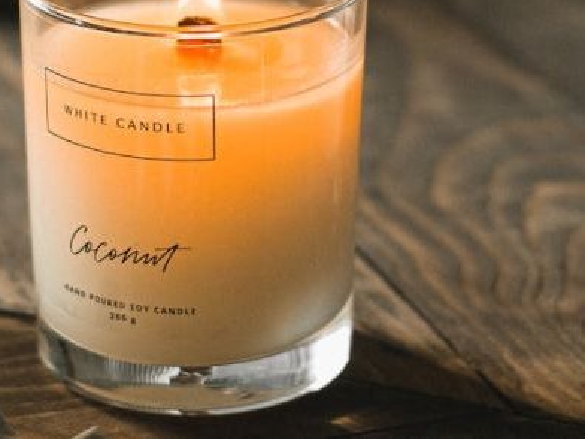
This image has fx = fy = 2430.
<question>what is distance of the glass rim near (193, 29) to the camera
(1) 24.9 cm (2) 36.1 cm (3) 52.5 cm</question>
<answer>3</answer>
